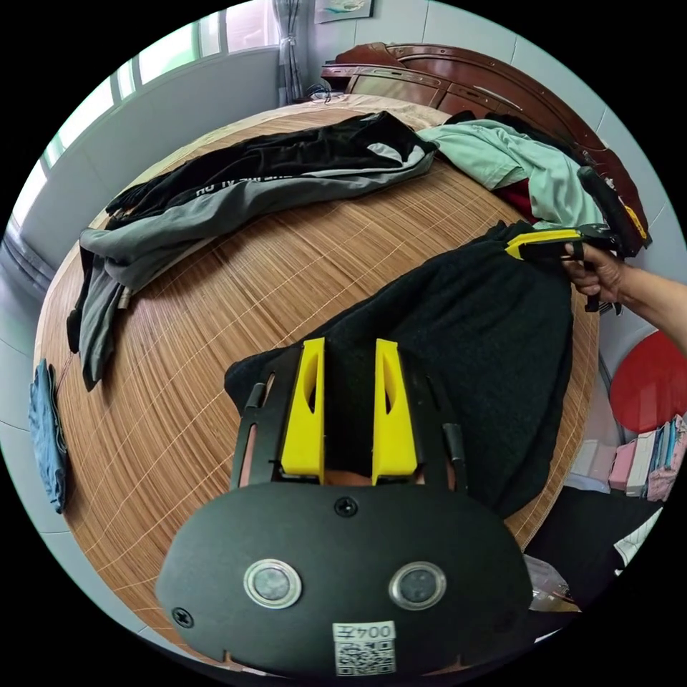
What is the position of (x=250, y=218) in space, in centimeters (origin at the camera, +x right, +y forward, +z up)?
(-16.2, 28.3, 22.6)

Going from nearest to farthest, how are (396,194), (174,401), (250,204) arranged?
(174,401) → (250,204) → (396,194)

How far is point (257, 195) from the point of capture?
0.243 m

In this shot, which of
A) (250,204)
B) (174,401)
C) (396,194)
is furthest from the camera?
(396,194)

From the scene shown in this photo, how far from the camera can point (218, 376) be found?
0.207 m

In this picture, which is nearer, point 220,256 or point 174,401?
point 174,401

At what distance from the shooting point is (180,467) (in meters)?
0.170

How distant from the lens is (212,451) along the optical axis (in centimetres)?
18.1

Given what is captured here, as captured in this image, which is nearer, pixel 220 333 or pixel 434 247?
pixel 220 333

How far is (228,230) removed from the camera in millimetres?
259

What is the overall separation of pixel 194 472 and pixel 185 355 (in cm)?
14.5

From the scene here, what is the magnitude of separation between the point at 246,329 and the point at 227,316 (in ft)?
0.114

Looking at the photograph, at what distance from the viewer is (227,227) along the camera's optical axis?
0.253m

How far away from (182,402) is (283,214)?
32.2 cm

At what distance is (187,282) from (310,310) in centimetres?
20.4

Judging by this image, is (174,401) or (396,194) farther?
(396,194)

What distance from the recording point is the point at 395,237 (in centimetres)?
28.3

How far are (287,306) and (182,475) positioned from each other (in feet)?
0.825

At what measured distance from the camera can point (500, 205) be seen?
35.9 cm

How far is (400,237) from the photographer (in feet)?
0.929

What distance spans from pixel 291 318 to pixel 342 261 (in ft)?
0.351

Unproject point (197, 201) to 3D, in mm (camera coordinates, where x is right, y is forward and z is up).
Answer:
(-249, 228, 250)

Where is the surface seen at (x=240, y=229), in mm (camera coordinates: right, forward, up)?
(-175, 275, 200)
